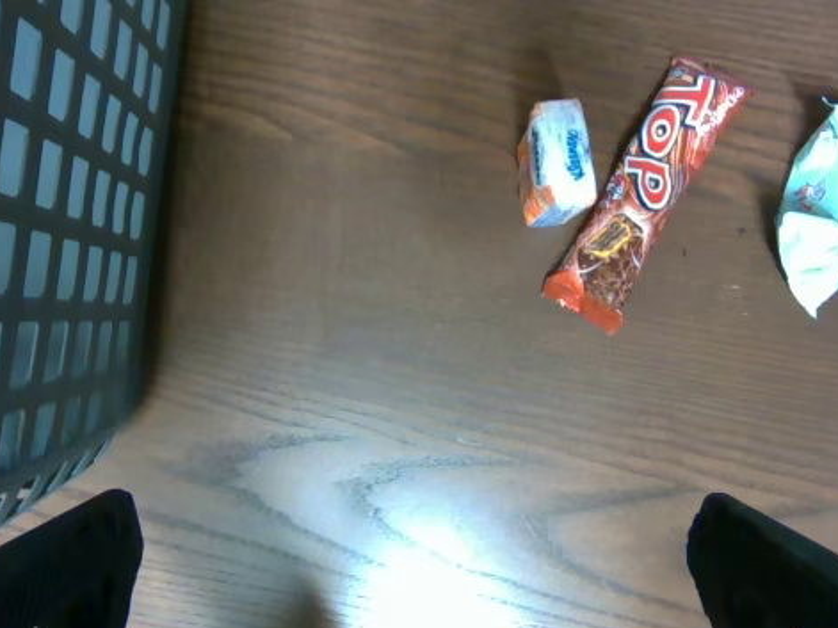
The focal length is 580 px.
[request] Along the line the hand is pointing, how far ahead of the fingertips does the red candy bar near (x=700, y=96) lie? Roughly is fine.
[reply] 293mm.
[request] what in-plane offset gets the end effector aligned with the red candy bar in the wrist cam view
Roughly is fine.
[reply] 171mm right, 42mm up.
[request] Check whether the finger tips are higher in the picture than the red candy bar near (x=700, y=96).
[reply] No.
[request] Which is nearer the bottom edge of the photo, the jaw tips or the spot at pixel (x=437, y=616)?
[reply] The spot at pixel (x=437, y=616).
